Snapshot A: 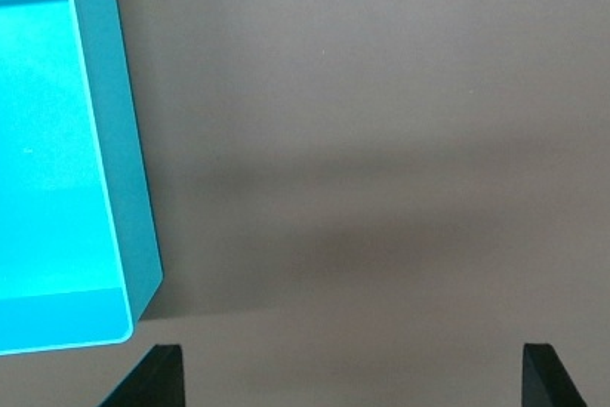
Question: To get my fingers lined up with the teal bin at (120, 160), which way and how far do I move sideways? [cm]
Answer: left: 23.3 centimetres

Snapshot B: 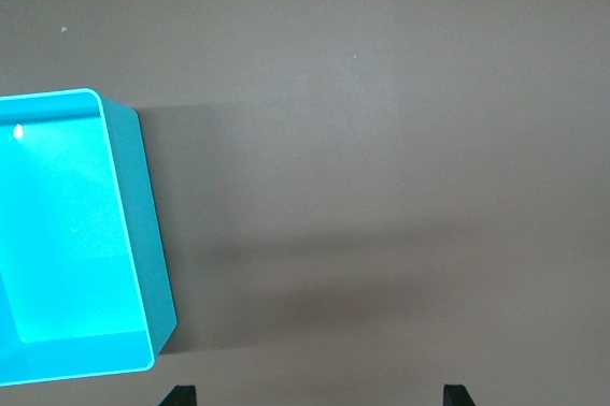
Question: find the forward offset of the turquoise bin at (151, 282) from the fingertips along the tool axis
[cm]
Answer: 34.2 centimetres

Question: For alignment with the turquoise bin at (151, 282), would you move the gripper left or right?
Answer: left

